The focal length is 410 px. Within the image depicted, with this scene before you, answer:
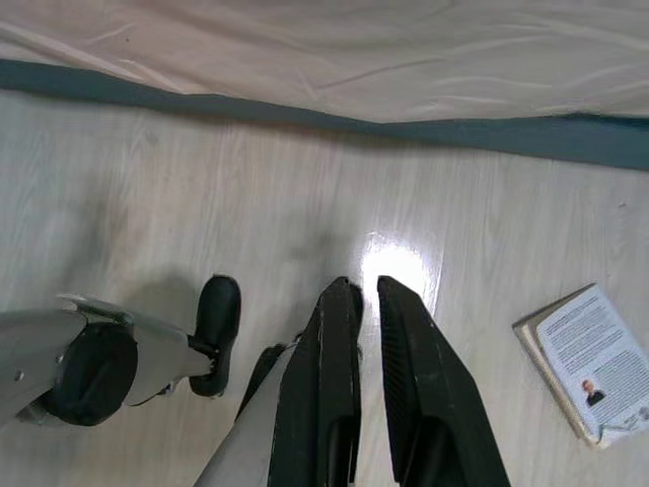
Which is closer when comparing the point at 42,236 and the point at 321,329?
the point at 321,329

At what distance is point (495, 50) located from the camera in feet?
1.133

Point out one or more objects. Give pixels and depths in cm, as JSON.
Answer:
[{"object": "small book", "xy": [588, 360], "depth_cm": 62.3}]

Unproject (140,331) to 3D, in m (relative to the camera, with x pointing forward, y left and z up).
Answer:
(0.398, 0.175, -0.088)

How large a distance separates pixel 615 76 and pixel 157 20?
0.409m

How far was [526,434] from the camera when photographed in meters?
0.650

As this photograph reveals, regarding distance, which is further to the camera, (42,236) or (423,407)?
(42,236)

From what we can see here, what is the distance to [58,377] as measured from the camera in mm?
297

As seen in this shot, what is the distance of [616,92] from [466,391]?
16.38 inches

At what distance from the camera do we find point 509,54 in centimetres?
34.6

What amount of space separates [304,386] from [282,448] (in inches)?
0.44

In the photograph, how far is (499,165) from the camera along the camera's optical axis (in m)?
0.675

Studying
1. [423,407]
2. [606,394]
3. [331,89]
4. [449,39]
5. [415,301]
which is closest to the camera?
[423,407]

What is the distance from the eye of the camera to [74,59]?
44.9 centimetres

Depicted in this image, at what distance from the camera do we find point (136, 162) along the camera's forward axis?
28.21 inches

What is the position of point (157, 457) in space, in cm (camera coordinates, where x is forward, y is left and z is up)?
(68.6, 27.4, -36.1)

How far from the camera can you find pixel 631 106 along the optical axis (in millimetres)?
391

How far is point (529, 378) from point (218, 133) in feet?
2.120
